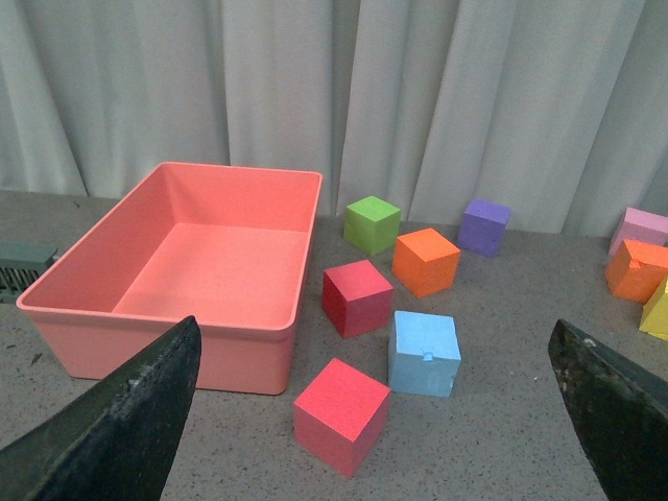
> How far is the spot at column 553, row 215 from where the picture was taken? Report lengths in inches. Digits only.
27.4
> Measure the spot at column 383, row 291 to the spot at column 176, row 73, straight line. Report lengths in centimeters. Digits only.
45.1
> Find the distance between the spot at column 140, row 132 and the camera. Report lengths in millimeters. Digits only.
697
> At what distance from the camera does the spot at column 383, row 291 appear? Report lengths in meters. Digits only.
0.464
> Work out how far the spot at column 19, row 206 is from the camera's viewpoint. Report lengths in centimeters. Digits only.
71.6
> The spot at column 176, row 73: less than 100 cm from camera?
Yes
